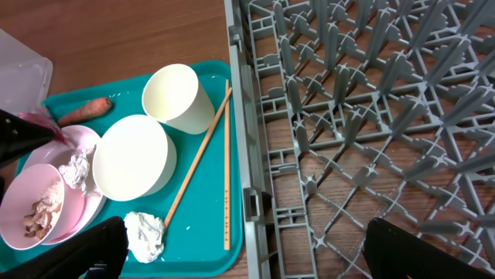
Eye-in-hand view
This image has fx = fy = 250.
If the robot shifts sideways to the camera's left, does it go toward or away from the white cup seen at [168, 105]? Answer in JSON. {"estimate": "toward"}
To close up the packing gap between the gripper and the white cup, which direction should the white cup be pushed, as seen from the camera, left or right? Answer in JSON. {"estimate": "right"}
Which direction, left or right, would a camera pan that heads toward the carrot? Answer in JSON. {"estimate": "left"}
